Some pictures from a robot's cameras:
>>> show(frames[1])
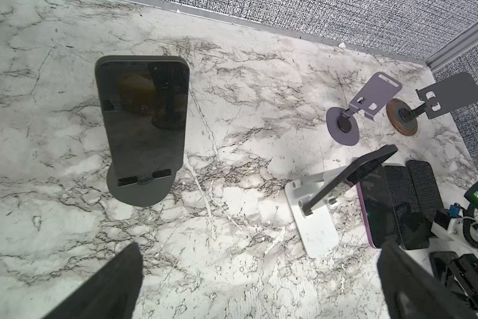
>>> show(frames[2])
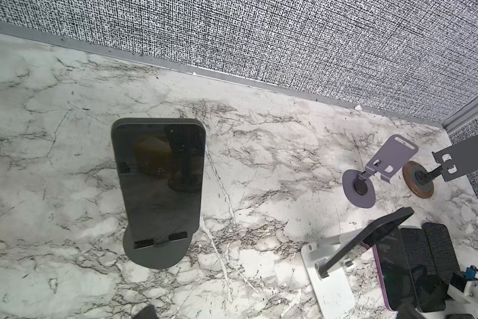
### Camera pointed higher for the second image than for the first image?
yes

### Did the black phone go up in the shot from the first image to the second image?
no

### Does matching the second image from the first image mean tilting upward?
yes

